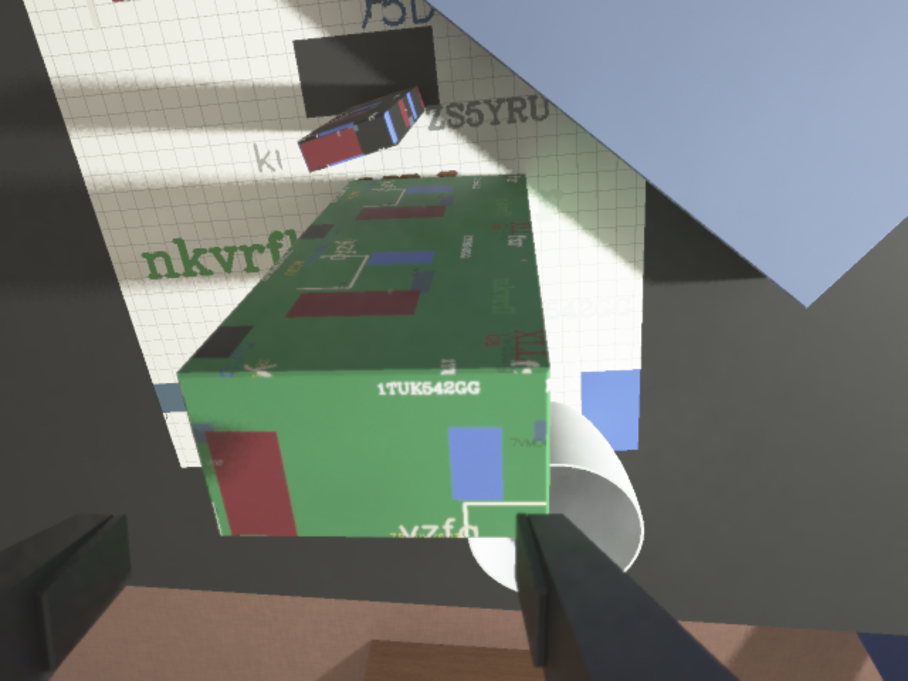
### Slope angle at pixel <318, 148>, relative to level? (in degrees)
0 deg

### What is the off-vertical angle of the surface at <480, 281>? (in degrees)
0 deg

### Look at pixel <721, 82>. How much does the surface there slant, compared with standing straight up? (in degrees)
90 deg

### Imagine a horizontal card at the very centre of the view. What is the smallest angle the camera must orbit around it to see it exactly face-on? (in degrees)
27 deg

